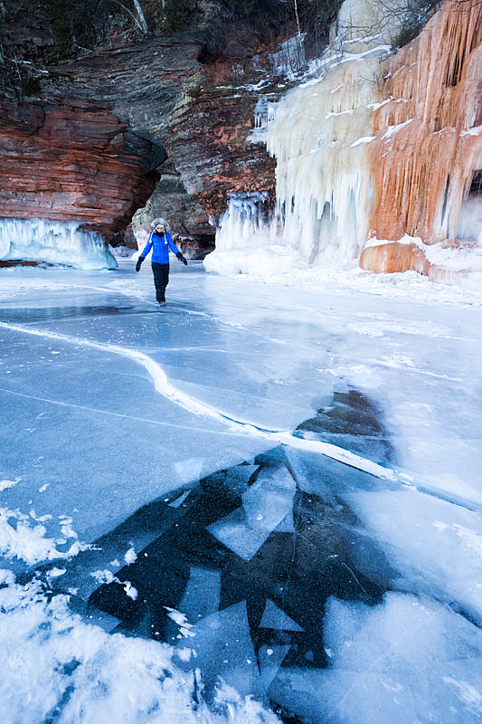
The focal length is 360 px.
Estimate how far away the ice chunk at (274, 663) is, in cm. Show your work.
Edge pixels: (289, 645), (266, 691)
True size ≈ 10.9 cm
Size in the image = √((289 - 266)² + (691 - 645)²) = 51 px
Distance = focal length × true size / size in the image = 360 × 10.9 / 51 = 76.9 cm
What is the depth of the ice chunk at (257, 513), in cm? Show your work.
Edge pixels: (292, 476), (226, 548)
True size ≈ 32.5 cm
Size in the image = √((292 - 226)² + (548 - 476)²) = 98 px
Distance = focal length × true size / size in the image = 360 × 32.5 / 98 = 119.4 cm
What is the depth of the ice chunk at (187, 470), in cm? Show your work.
Edge pixels: (173, 467), (203, 467)
True size ≈ 11.7 cm
Size in the image = 203 - 173 = 30 px
Distance = focal length × true size / size in the image = 360 × 11.7 / 30 = 140.4 cm
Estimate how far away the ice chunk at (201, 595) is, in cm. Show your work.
Edge pixels: (210, 568), (192, 624)
True size ≈ 14.8 cm
Size in the image = √((210 - 192)² + (624 - 568)²) = 59 px
Distance = focal length × true size / size in the image = 360 × 14.8 / 59 = 90.3 cm
